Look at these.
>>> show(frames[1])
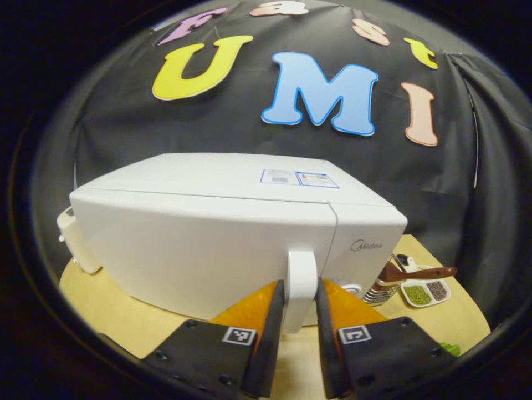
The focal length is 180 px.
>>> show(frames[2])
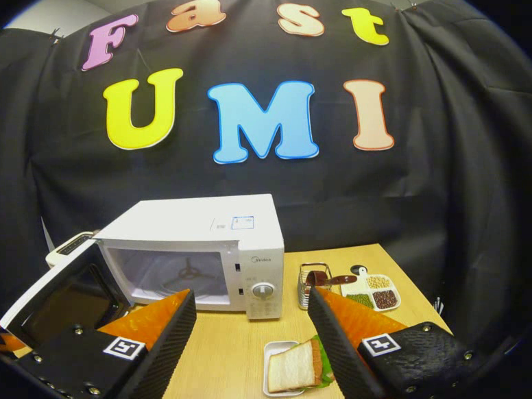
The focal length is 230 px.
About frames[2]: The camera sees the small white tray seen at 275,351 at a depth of 35 centimetres.
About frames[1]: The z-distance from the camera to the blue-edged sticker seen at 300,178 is 21 centimetres.
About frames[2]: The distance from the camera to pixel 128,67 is 54 centimetres.
